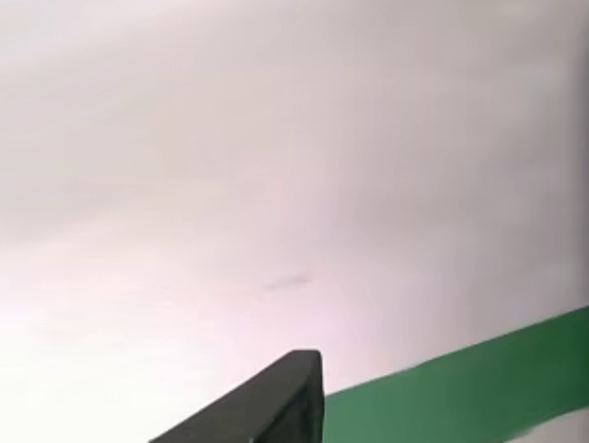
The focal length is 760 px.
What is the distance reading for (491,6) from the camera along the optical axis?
0.574 ft

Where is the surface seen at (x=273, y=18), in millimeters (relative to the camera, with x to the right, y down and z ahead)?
(-4, -48, 186)

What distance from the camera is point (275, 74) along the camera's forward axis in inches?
7.33

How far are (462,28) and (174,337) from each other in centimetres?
10.3

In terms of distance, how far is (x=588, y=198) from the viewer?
0.565 feet

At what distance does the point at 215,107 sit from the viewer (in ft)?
0.622

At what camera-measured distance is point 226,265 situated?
0.626 feet

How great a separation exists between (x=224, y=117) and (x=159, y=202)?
0.026 m

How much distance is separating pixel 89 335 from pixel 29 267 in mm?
22

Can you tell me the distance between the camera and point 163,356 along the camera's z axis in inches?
7.67

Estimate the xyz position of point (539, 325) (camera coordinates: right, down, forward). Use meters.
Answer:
(0.059, 0.025, 0.176)

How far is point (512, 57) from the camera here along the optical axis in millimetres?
174

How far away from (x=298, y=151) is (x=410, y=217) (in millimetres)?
31

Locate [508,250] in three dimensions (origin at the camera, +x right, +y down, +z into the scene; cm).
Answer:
(5.1, 0.7, 17.6)

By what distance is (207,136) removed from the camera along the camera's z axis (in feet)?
0.624

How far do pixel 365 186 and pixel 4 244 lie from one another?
92 millimetres

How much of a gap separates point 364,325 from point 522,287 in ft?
0.130

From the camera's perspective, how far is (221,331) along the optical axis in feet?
0.629
